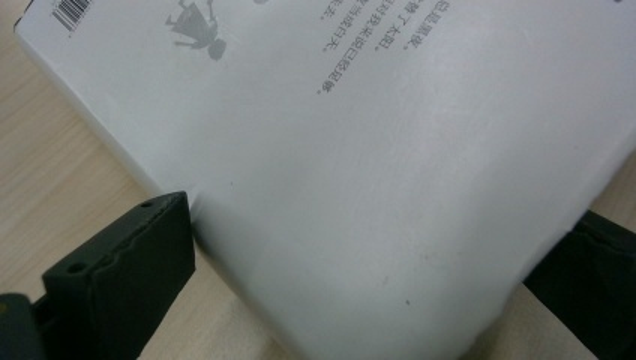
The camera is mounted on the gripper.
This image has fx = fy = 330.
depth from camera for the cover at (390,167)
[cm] Depth: 7.2 cm.
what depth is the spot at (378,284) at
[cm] The spot at (378,284) sits about 6.8 cm away.
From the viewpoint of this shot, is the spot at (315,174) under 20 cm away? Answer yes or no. yes
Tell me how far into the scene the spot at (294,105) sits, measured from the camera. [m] Looks like 0.089 m.
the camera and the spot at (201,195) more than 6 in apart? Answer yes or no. no
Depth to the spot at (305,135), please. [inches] It's 3.4 in away.
